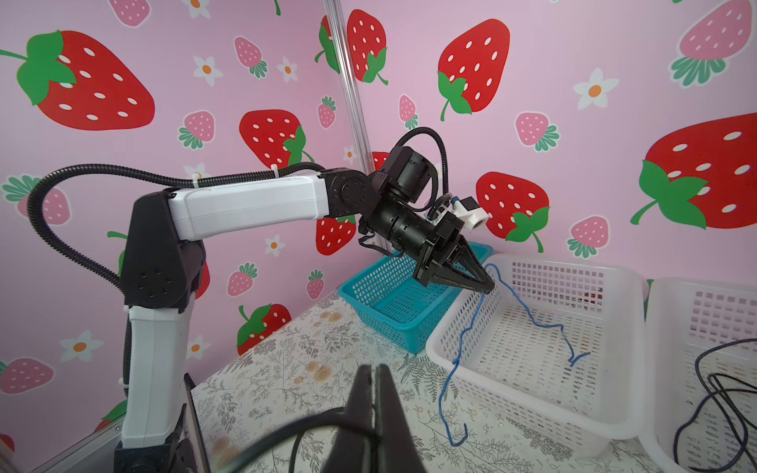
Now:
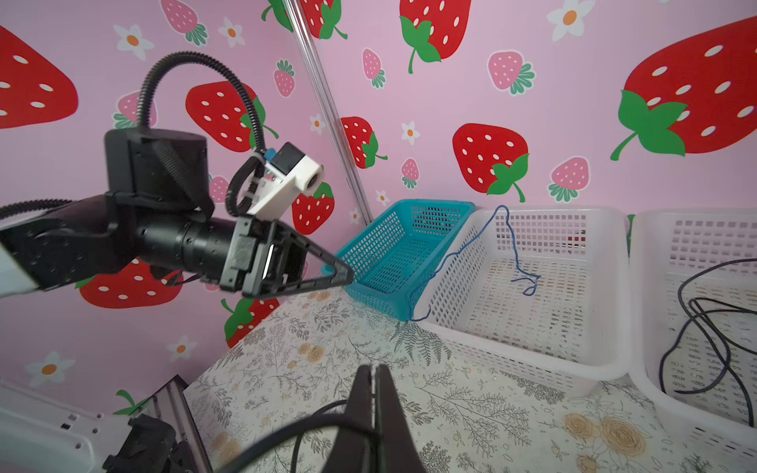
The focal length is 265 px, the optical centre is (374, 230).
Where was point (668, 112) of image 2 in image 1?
[688, 185]
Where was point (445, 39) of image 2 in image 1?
[477, 95]
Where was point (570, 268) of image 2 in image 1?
[585, 325]
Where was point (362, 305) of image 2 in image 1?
[372, 331]
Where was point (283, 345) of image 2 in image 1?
[291, 360]
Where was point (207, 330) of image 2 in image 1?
[221, 334]
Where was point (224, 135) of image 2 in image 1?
[267, 155]
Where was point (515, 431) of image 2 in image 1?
out of view
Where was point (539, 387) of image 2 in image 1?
[546, 441]
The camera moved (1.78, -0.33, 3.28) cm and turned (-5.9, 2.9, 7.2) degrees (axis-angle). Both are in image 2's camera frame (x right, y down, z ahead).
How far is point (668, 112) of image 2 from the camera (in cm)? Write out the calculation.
Same point in image 1: (688, 185)
Lens distortion: small
Without the rotation = (688, 185) rotated by (5.9, -2.9, -7.2) degrees = (657, 122)
Disparity in x = 657 - 668 = -11 px
Pixels from centre = 657 - 374 = 283 px
Depth = (focal length * move right - pixels from centre * move ahead) / disparity = (265 * 1.78 - 283 * 3.28) / (-11) = (471.7 - 928.24) / (-11) = -456.54 / (-11) = 41.5 cm
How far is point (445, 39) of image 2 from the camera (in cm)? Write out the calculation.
Same point in image 1: (477, 95)
Lens distortion: small, but non-square pixels can throw off triangulation
Estimated depth ≈ 57.6 cm
